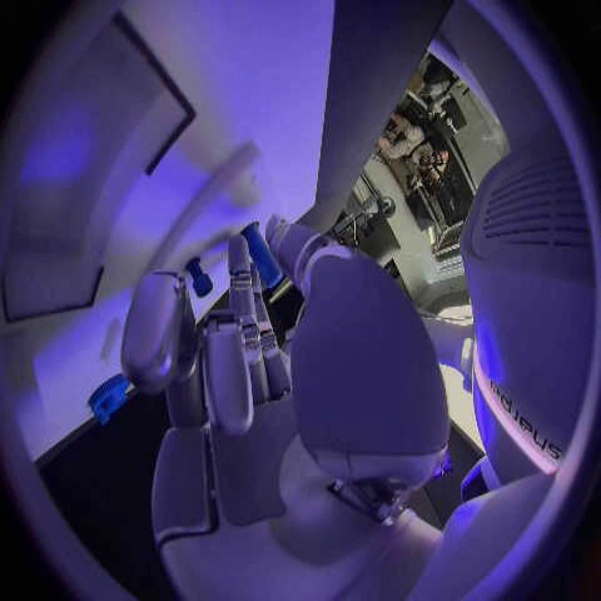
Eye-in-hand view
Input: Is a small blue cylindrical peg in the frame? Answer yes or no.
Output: Yes.
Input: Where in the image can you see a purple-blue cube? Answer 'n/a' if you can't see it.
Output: n/a
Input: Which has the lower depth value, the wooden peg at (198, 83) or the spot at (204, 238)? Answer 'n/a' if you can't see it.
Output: n/a
